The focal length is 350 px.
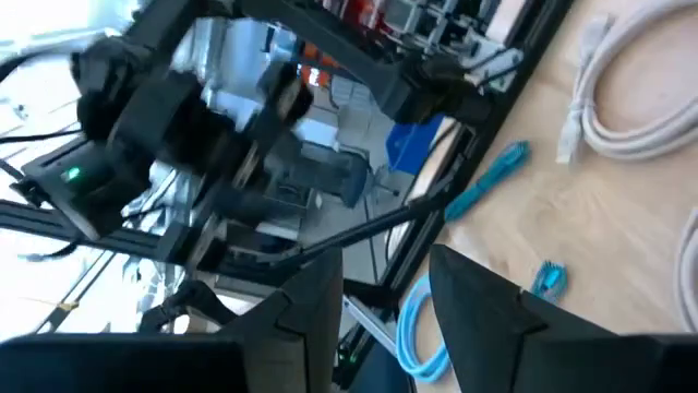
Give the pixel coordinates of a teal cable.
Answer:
(488,180)

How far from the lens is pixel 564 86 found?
1.237ft

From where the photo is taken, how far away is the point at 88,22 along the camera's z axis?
303.1 centimetres

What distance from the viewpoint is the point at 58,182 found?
25.5 cm

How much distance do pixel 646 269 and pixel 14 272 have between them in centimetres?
383.6

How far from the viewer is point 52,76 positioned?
2907 mm

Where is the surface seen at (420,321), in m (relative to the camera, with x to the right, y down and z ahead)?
(0.108, 0.188, 0.539)

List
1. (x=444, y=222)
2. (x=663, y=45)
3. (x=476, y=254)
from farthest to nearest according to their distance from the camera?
(x=444, y=222)
(x=476, y=254)
(x=663, y=45)

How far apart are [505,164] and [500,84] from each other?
112 millimetres

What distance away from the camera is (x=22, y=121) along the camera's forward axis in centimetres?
271.7

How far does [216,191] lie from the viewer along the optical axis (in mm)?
262

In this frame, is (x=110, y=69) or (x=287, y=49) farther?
(x=287, y=49)

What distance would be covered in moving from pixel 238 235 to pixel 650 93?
0.352 m

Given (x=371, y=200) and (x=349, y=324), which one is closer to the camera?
(x=349, y=324)

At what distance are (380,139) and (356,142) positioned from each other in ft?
0.835

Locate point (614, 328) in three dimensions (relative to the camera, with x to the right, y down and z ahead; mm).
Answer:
(198, 96, 260)

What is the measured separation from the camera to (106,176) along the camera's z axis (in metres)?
0.269

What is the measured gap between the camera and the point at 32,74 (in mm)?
2721
